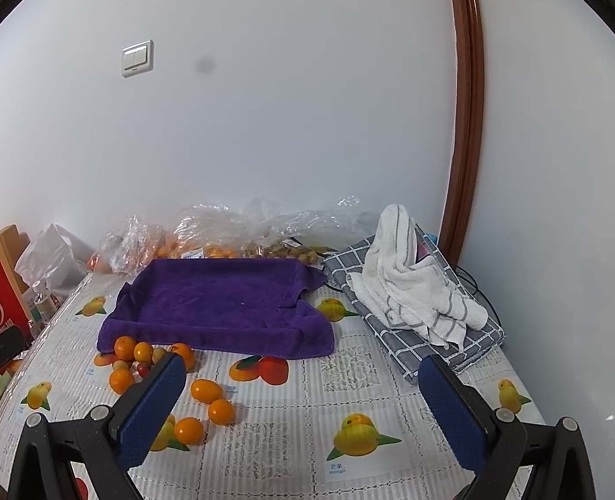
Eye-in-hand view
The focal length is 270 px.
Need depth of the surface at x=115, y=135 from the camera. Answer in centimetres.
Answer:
52.8 centimetres
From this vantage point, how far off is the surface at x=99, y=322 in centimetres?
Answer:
40.0 centimetres
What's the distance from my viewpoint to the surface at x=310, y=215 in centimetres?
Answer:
54.0 centimetres
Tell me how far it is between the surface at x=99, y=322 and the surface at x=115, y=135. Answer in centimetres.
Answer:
46.1 centimetres
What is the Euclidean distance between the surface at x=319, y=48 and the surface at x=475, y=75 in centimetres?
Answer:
37.9 centimetres
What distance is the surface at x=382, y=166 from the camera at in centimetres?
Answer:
61.5 centimetres
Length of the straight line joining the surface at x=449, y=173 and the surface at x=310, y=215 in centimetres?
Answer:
39.8 centimetres
